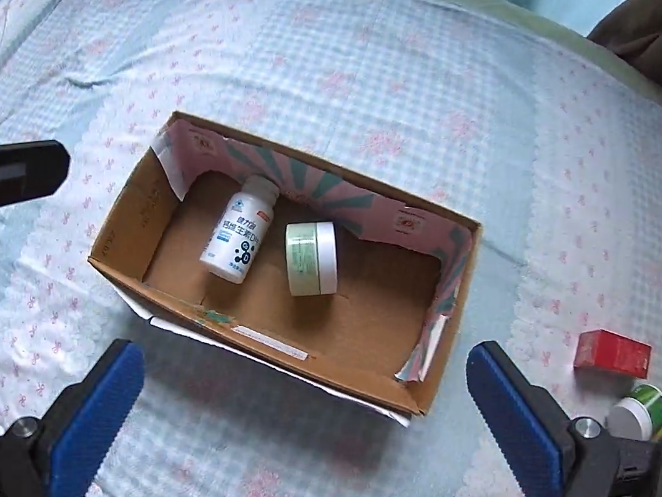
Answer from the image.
Going from the white pill bottle @ 238,238 to the white lid @ 328,259, what are the camera-frame left/right, up/down and forward/back distances?
Right: 83 millimeters, down: 18 millimeters and back: 32 millimeters.
Which way, left or right, should the open cardboard box @ 127,216 be dragged across the image to reach the white lid?
Right.
If the white pill bottle @ 238,238 had to go to where the red box @ 612,352 is, what would the move be in the camera's left/right, up/down and forward/back directions?
Right: 401 millimeters, down: 124 millimeters and back: 60 millimeters.
